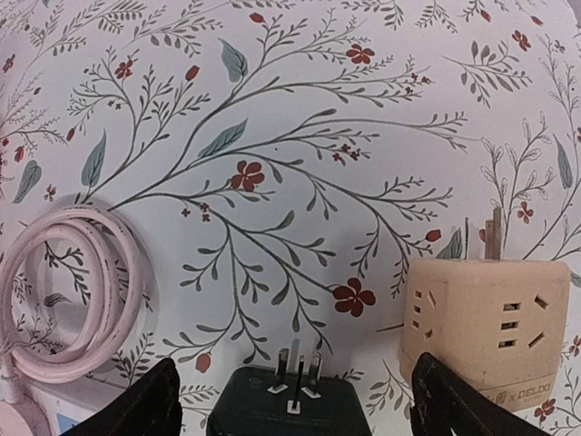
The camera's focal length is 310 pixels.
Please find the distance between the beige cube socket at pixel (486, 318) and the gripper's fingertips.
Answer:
6.5 cm
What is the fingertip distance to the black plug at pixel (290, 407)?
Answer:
2.2 cm
